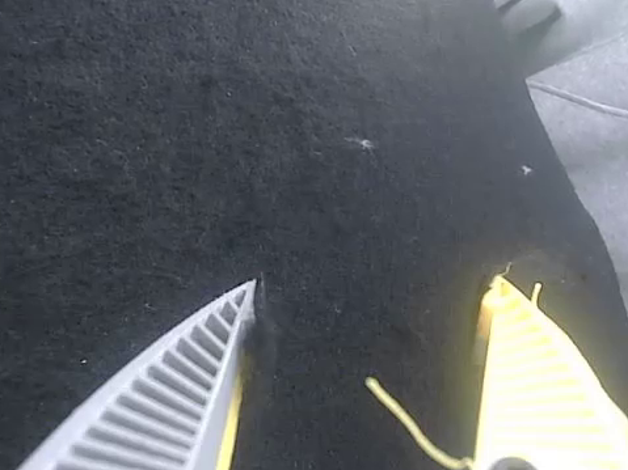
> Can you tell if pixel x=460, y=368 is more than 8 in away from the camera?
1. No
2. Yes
2
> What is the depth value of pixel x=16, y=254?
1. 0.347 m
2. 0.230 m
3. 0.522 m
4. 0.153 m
4
